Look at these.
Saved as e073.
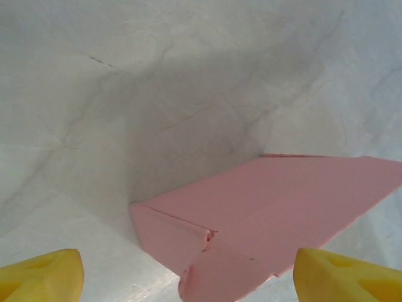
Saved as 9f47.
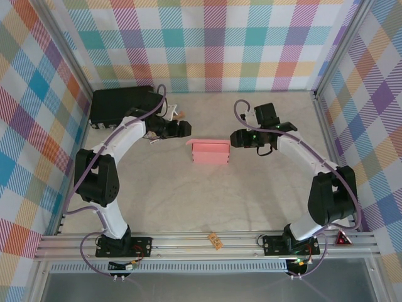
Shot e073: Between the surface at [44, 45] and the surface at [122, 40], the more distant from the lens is the surface at [122, 40].
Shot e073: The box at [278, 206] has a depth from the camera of 17 centimeters.
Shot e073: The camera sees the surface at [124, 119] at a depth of 22 centimeters.
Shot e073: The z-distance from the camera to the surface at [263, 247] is 13 centimeters.
